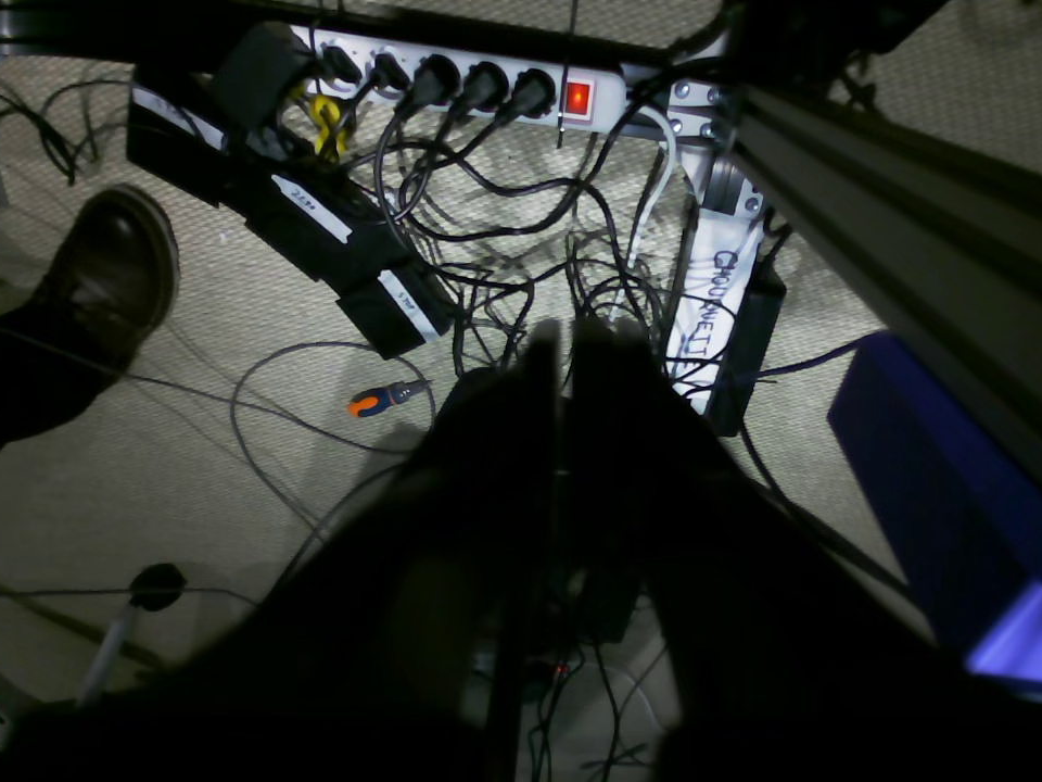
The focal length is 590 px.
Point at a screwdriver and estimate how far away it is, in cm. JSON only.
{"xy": [380, 399], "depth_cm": 82.6}
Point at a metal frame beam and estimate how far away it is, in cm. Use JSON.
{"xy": [1020, 314], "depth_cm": 18.3}
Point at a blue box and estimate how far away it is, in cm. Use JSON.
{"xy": [978, 522], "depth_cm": 16.1}
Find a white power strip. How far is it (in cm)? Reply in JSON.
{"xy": [519, 67], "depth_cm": 53.1}
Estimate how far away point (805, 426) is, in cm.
89.5
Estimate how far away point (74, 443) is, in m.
0.894
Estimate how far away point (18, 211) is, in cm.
71.7
